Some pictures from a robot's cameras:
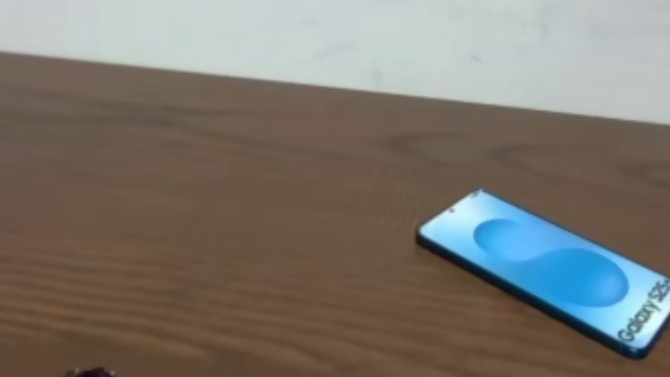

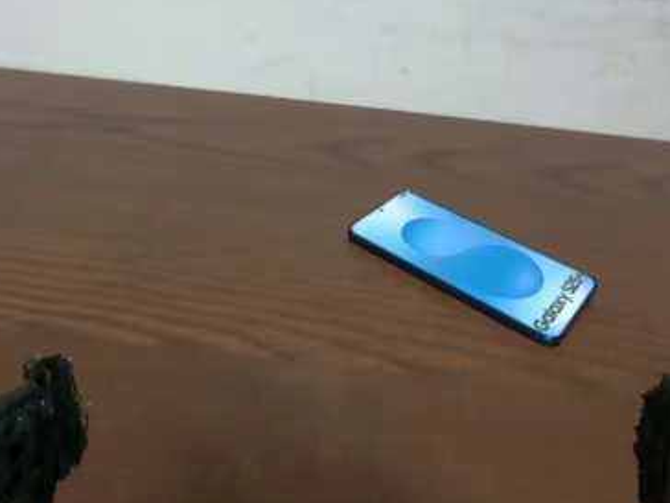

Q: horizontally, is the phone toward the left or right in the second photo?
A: right
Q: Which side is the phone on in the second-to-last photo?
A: right
